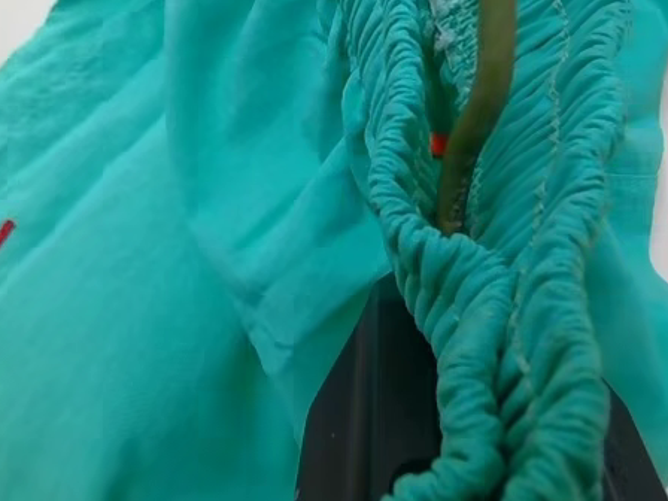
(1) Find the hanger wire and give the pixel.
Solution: Hanger wire not found.
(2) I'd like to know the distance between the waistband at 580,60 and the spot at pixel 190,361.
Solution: 9.3 cm.
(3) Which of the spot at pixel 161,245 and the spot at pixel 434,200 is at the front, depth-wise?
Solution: The spot at pixel 434,200.
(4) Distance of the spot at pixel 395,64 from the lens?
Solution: 9.1 cm.
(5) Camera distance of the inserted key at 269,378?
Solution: No inserted key in this image.
